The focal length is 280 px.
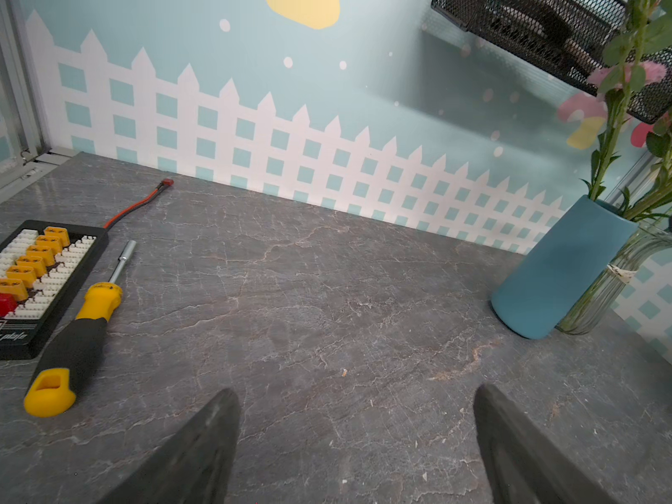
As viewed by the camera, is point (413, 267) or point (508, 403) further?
point (413, 267)

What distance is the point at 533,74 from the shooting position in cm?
50.7

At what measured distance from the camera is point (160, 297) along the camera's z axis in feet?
1.02

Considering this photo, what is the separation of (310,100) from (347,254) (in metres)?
0.26

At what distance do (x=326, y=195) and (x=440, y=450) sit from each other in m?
0.46

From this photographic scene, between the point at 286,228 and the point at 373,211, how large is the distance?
0.781ft

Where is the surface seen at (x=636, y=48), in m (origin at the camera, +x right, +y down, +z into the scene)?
(0.329, -0.210, 0.280)

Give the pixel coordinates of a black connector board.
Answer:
(13,288)

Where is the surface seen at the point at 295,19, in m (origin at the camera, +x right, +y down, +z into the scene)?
(-0.061, -0.331, 0.424)

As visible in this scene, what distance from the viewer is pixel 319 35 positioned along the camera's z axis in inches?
17.25

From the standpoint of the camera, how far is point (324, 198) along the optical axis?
23.68 inches

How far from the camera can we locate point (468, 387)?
0.34 m

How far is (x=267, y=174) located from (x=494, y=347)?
484mm

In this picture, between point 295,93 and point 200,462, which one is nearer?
point 200,462

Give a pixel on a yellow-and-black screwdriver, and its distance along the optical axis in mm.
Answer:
(79, 331), 236 mm

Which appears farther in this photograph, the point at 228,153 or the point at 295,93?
the point at 228,153

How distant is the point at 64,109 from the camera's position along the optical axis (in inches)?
18.11

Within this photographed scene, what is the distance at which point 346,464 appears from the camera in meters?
0.24

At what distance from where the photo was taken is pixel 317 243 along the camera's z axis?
46.9 centimetres
